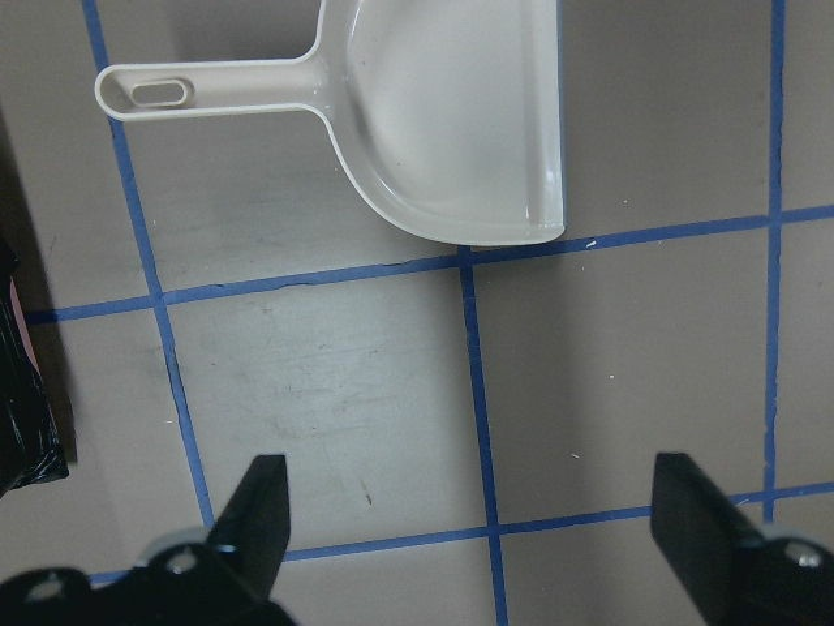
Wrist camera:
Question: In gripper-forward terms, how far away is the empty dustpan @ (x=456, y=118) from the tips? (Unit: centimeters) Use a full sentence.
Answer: Looking down the gripper's axis, the fingertips are behind the empty dustpan @ (x=456, y=118) by 31.0 cm.

